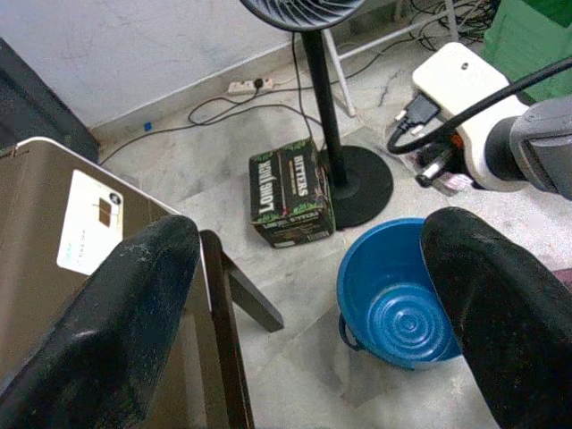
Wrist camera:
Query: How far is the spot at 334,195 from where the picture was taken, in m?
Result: 1.027m
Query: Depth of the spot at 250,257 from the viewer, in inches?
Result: 39.3in
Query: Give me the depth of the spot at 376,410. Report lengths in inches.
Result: 29.8in
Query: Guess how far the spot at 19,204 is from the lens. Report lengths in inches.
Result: 10.0in
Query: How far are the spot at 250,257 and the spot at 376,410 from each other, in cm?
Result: 47.8cm
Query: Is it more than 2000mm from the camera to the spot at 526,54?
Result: no
